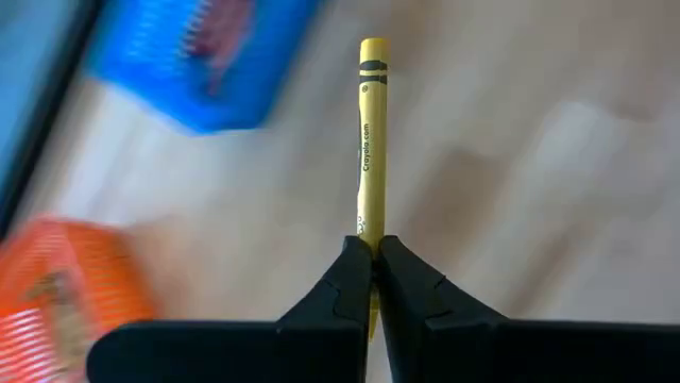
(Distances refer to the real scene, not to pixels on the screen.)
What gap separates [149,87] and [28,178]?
213 mm

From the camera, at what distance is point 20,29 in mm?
334

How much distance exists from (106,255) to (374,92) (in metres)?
0.263

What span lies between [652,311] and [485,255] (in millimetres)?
78

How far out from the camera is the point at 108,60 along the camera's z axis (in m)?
0.226

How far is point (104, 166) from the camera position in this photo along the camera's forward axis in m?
0.294

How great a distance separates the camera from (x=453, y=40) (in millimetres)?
201

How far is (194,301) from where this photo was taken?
10.03 inches

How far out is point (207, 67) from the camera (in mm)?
251

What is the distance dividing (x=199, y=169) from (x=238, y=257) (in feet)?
0.243

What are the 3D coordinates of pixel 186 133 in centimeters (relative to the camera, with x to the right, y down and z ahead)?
(-12.0, -4.7, 26.5)

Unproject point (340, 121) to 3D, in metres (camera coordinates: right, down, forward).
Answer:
(-0.001, -0.047, 0.223)

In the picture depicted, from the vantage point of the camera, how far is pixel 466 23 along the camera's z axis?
19.9 centimetres

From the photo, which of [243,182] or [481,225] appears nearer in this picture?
[481,225]

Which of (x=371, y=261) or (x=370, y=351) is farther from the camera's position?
(x=370, y=351)

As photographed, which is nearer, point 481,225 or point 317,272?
point 481,225

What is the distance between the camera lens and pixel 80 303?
28.3 cm

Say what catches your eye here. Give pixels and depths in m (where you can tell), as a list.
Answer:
- blue basket (201, 64): 0.256 m
- yellow paper-wrapped crayon (370, 138): 0.099 m
- orange mesh basket (63, 287)
